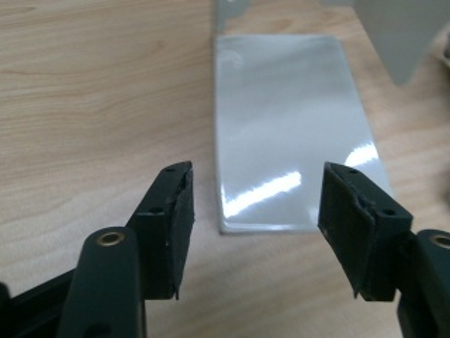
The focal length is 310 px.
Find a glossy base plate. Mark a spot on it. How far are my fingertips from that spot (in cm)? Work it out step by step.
Where the fingertips would meet: at (255, 186), depth: about 11.2 cm
Glossy base plate: at (293, 124), depth: about 16.7 cm
Forward = object depth - fingertip depth = 16.7 - 11.2 = 5.5 cm
Right of the fingertips: about 2.6 cm
Down from the fingertips: about -3.1 cm
Distance = sqrt(forward^2 + right^2 + down^2) = sqrt(5.5^2 + 2.6^2 + (-3.1)^2) = 6.8 cm
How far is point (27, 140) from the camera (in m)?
0.151
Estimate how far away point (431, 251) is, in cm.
6.1
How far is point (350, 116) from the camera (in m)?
0.173
